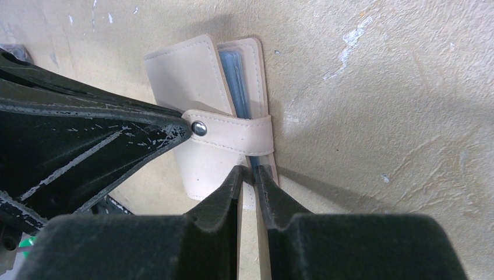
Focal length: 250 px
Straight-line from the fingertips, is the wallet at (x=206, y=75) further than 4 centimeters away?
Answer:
yes
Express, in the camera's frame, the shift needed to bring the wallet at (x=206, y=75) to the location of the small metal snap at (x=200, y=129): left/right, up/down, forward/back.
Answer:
left by 0.6 centimeters, down by 2.8 centimeters, forward by 1.1 centimeters
